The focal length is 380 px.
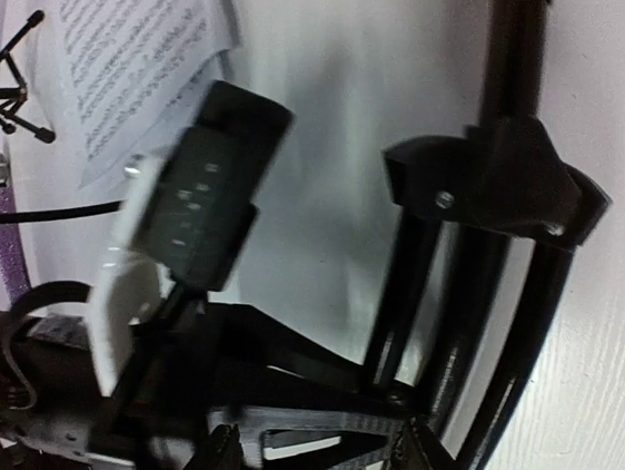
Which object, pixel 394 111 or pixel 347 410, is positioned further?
pixel 394 111

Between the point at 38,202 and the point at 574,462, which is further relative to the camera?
the point at 38,202

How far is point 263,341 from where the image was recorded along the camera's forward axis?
0.13 m

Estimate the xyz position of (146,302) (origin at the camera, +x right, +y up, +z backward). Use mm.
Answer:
(-59, -23, -125)

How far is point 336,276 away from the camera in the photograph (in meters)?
0.19

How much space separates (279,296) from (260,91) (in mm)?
112

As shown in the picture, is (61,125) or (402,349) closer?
(402,349)

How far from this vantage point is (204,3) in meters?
0.20

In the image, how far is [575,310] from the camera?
13.1 cm

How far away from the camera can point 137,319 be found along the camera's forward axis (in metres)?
0.12

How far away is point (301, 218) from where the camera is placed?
19.3 cm

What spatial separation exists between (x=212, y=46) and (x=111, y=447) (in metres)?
0.21

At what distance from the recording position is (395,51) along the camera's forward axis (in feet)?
0.50

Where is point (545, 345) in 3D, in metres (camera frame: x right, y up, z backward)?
(0.101, -0.047, -0.140)

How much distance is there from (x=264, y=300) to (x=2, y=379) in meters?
0.14

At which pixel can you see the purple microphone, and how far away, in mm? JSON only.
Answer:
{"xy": [6, 243], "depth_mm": 431}

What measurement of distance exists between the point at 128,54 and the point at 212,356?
0.25 metres

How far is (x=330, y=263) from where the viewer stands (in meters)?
0.19
